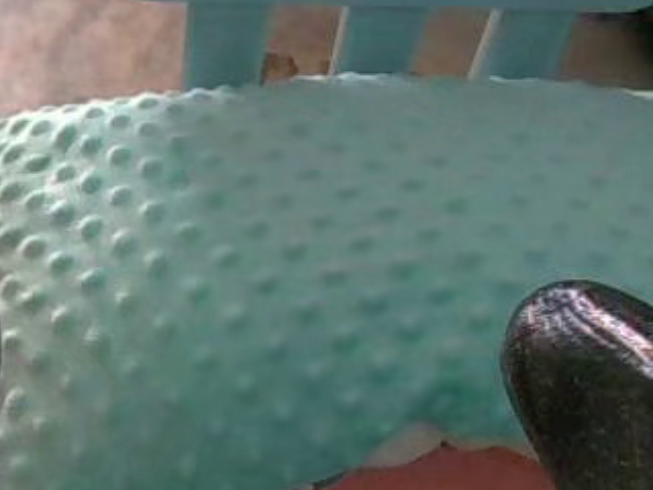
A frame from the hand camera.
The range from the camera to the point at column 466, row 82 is 469 millimeters.
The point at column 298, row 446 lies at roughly 334 millimeters from the camera.
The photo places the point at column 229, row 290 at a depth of 338 millimeters.
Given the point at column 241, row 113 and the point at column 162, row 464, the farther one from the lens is the point at column 241, row 113.
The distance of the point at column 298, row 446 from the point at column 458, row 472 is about 109 millimeters.
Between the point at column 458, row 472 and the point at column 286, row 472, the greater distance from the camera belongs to the point at column 458, row 472.
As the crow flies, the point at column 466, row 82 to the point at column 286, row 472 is 241 millimeters.
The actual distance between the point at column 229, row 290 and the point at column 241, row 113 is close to 112 millimeters.
